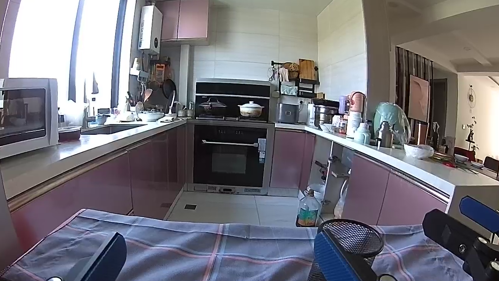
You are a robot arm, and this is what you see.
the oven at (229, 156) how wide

around 82.5 cm

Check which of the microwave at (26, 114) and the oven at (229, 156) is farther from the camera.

the oven

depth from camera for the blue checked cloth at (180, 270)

around 30.4 cm

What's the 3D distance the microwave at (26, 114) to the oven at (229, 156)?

around 202.9 cm

